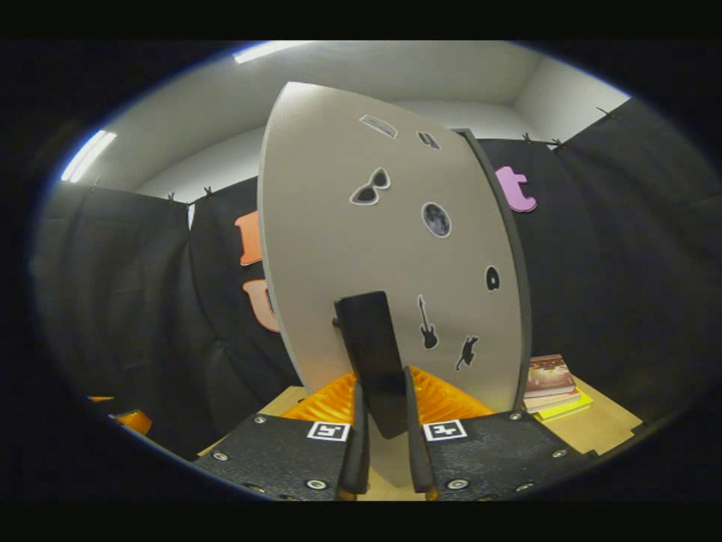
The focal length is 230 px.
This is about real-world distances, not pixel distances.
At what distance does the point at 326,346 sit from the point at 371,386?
0.037m

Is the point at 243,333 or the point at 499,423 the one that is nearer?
the point at 499,423

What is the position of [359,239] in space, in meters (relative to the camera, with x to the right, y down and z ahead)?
(-0.001, -0.022, 0.141)

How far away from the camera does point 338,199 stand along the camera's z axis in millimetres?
137

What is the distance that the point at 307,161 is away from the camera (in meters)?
0.129

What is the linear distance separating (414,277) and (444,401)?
0.097 metres

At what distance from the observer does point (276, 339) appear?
2.082 feet

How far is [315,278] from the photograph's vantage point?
0.123 meters

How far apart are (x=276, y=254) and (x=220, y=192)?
0.676m

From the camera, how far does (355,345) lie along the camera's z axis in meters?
0.115

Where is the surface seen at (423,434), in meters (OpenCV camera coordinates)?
(0.020, 0.065, 0.057)

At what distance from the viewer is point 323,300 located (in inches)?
4.87

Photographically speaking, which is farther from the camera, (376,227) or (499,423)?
(376,227)

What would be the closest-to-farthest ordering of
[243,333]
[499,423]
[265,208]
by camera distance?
[499,423], [265,208], [243,333]

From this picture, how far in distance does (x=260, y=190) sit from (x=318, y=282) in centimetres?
7.1

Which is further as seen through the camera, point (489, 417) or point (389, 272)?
point (389, 272)

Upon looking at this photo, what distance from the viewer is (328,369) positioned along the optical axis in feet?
0.388

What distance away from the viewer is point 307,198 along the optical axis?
0.127 metres

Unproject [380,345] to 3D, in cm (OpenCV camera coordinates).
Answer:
(1.1, 4.7, 12.1)

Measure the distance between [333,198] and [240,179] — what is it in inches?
39.83

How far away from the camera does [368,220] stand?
146mm

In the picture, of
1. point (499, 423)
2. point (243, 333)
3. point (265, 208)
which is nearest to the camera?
point (499, 423)

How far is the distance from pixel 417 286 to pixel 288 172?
0.123 m
